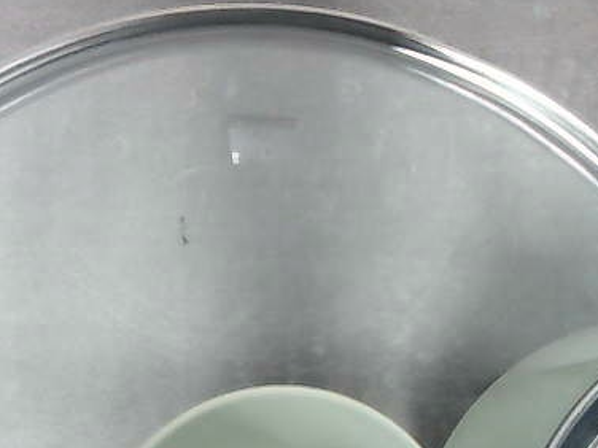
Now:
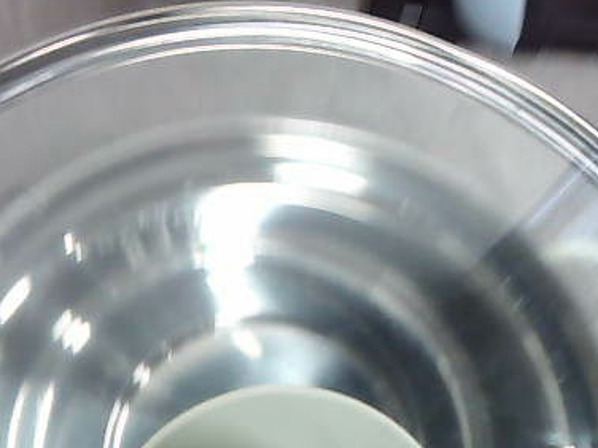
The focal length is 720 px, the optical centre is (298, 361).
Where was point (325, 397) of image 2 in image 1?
moved
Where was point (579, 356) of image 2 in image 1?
out of view
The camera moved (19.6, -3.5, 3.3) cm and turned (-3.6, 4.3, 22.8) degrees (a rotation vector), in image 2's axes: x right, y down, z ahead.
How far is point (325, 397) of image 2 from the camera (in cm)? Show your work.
In image 1: it moved, so can't triangulate
Depth ≈ 13.4 cm
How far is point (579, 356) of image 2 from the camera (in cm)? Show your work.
In image 1: out of view, so can't triangulate
Depth ≈ 22.4 cm
